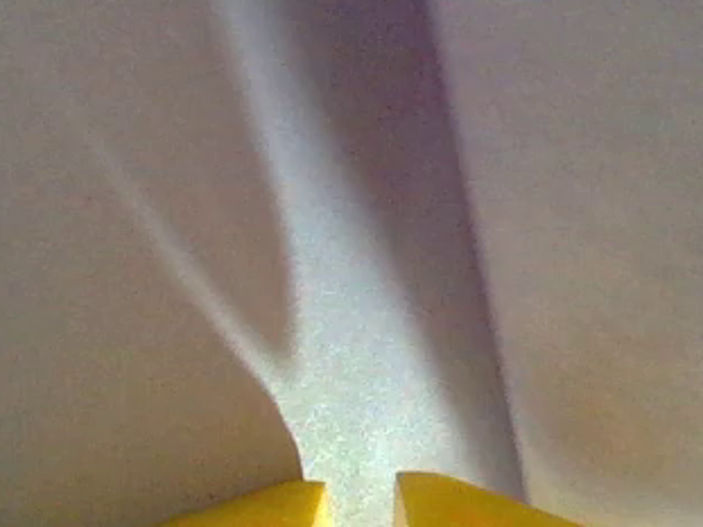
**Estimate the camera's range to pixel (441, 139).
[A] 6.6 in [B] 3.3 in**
[B]

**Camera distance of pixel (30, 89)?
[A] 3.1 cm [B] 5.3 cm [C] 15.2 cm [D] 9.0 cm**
[B]

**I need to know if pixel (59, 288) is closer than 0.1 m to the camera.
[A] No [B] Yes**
[B]

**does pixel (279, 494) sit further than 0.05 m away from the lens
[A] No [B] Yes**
[B]

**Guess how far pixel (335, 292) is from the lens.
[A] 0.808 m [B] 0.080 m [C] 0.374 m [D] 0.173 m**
[B]

